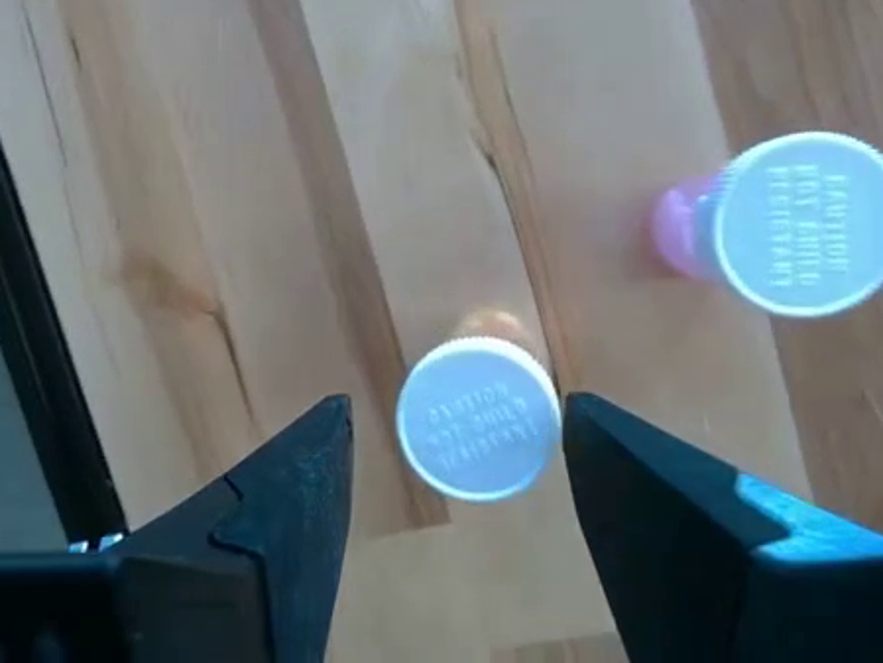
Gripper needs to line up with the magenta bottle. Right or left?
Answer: right
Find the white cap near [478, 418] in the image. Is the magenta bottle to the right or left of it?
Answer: right
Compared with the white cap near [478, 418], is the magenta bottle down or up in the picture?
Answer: up
